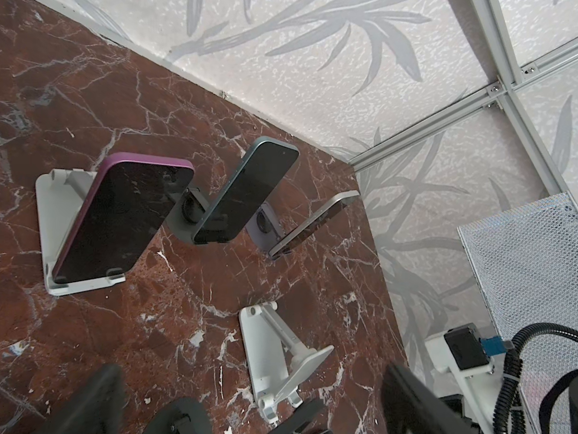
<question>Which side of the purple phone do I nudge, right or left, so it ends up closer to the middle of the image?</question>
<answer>left</answer>
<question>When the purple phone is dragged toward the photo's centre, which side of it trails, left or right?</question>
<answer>left</answer>
